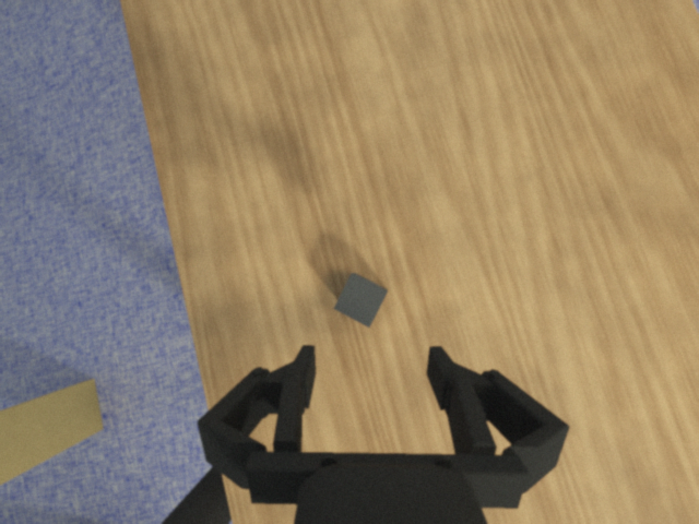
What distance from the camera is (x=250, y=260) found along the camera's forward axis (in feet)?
0.883

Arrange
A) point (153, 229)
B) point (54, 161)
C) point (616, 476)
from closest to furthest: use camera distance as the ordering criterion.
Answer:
point (616, 476)
point (153, 229)
point (54, 161)

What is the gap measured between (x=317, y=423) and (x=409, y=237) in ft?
0.681

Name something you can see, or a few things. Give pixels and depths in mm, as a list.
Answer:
- block (360, 299): 215 mm

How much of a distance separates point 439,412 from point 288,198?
260 mm

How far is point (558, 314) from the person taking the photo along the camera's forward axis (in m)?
0.224

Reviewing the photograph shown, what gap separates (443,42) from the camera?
0.829 feet

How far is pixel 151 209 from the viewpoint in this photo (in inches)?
47.20

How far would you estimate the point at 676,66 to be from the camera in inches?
8.75

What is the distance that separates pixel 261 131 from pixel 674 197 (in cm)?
39.6

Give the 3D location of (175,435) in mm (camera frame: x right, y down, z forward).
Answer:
(-784, 779, 1116)

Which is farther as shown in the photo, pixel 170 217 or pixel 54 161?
pixel 54 161

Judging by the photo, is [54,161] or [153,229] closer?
[153,229]

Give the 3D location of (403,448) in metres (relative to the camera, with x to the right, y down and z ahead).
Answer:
(0.052, 0.177, 0.236)

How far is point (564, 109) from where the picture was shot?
0.233 m

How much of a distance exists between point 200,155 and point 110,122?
1542 millimetres

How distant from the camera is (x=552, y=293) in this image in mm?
226

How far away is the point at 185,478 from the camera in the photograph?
3.602 ft
